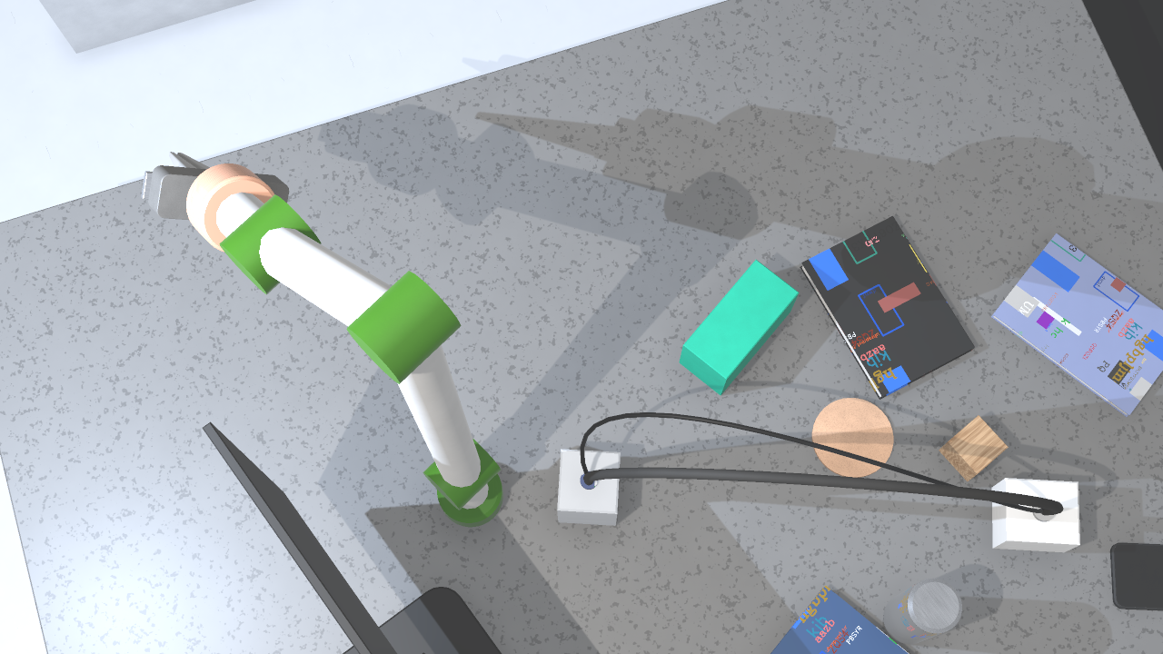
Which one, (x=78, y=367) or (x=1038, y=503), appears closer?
(x=1038, y=503)

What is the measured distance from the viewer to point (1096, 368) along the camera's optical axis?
169.1 cm

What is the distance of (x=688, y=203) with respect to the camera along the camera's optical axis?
175.6 centimetres

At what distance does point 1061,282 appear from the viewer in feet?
5.639

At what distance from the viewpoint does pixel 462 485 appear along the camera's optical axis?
149.5cm

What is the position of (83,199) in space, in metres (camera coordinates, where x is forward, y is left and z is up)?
(1.757, 0.565, 0.145)

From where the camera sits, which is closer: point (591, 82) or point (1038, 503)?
point (1038, 503)

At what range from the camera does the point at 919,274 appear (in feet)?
5.627

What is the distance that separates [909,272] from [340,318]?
830mm

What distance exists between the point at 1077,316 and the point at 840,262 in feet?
0.871

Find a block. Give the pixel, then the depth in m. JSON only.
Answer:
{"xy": [738, 327], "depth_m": 1.637}

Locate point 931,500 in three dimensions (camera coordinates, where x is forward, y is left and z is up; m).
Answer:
(1.660, -0.375, -0.186)

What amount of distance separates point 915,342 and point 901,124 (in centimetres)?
26.5

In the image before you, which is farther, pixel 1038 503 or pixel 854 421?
pixel 854 421

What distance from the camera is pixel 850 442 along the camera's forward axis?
1674 mm

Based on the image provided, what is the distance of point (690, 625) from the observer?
5.327ft

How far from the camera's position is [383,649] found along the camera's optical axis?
1342 mm

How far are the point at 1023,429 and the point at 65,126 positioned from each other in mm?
1863

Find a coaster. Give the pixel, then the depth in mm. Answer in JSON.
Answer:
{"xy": [852, 435], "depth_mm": 1676}
